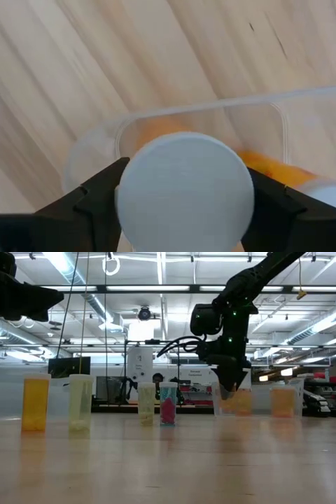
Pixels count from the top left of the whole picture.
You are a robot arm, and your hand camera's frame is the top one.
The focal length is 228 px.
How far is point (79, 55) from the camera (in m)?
0.141
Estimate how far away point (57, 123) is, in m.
0.147
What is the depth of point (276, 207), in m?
0.066
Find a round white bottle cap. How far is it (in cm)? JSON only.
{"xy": [184, 190], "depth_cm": 7.4}
